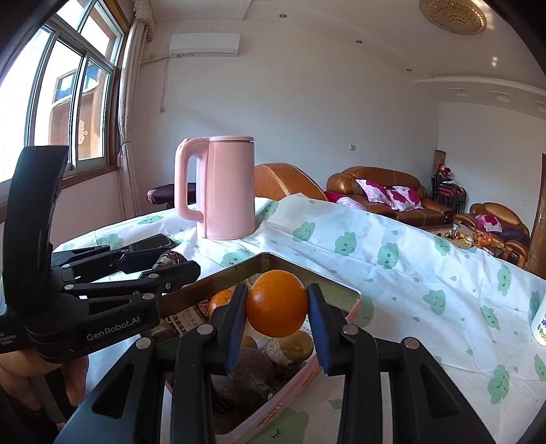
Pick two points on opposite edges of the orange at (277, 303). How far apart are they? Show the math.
Actual size ≈ 3.8 cm
Edge pixels: (277, 269), (277, 337)
Apparent size = 337 − 269 = 68 px
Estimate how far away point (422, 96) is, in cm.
268.3
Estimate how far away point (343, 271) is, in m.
0.336
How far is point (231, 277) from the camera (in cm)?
25.5
